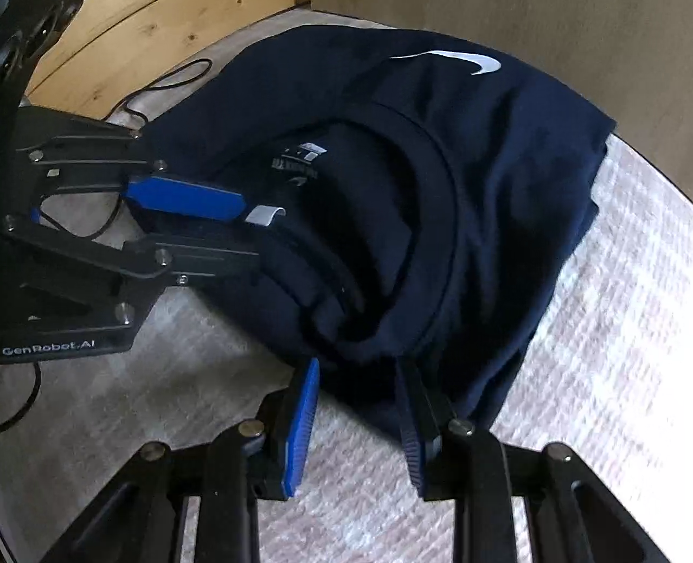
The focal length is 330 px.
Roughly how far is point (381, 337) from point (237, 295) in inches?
3.07

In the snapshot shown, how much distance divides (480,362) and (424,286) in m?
0.04

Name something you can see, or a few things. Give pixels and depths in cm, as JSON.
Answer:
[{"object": "checked cloth", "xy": [625, 350], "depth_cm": 14.8}]

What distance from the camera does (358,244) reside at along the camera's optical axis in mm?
166

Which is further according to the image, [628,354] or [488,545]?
[628,354]

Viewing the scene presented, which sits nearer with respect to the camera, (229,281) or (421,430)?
(421,430)

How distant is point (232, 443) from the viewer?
74mm

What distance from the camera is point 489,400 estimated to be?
0.469ft

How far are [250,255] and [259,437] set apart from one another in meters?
0.11

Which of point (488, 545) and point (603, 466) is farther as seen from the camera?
point (603, 466)

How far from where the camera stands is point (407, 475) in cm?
13.9

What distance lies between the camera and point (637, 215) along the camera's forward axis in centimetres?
18.5

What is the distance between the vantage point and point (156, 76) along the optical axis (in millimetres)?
333

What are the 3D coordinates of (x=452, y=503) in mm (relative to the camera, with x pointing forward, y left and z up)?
(129, -49, -106)

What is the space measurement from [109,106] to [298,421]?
1.466ft

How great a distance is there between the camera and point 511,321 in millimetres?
148

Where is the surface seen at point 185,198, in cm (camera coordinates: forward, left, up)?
(16.0, 8.5, 4.4)

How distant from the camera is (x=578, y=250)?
179mm
